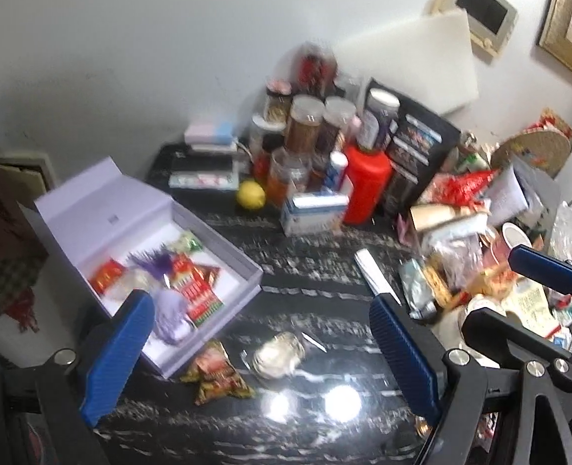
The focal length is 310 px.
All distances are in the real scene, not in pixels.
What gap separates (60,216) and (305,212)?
1.665ft

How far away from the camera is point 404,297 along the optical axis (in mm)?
554

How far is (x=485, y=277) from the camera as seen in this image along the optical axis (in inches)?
15.72

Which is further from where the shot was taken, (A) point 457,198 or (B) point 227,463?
(A) point 457,198

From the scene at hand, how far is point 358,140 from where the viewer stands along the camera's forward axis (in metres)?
0.56

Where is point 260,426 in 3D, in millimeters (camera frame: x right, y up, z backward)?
(-29, -274, -368)

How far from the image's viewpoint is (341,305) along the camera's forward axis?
1.716 feet

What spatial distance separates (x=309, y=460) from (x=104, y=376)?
0.41 m

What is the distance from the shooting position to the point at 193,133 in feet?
2.22

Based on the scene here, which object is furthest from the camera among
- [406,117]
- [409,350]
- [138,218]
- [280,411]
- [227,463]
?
[406,117]

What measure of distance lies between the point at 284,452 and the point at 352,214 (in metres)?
0.47

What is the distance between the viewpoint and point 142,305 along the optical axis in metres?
0.10

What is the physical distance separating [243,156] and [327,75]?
276 millimetres

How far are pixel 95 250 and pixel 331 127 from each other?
0.46 m

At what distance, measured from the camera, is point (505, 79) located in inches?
23.38

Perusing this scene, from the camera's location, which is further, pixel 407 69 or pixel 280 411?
pixel 407 69

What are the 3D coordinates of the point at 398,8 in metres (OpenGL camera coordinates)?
(0.256, 0.469, -0.493)

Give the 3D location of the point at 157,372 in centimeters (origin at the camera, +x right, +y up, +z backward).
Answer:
(-18.2, -20.9, -38.5)

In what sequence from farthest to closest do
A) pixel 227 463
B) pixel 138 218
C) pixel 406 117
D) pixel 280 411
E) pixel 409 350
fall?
pixel 406 117 → pixel 138 218 → pixel 280 411 → pixel 227 463 → pixel 409 350

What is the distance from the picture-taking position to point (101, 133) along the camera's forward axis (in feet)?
2.31

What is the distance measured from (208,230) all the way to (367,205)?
0.32 meters

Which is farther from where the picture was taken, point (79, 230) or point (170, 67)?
point (170, 67)

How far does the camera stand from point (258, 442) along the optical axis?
351 millimetres
